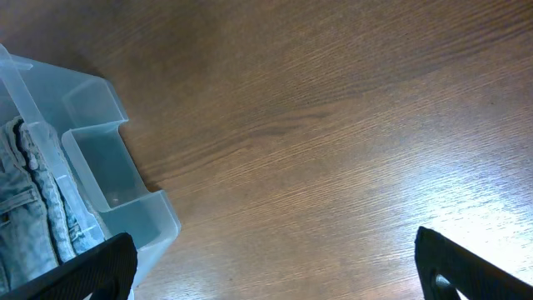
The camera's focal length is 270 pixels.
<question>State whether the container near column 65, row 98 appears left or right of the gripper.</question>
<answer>left</answer>
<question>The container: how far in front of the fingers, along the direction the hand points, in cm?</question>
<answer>approximately 28.7 centimetres</answer>
